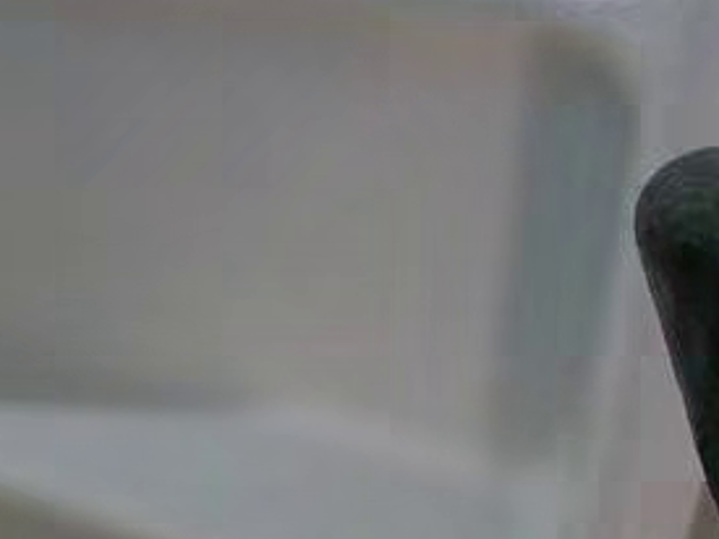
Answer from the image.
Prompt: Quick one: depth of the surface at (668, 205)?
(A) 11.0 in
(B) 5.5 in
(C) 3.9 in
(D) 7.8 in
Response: (C)

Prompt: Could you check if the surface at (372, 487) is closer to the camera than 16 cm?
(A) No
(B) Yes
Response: (A)

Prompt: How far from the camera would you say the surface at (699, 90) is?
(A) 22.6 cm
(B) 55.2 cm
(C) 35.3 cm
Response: (A)

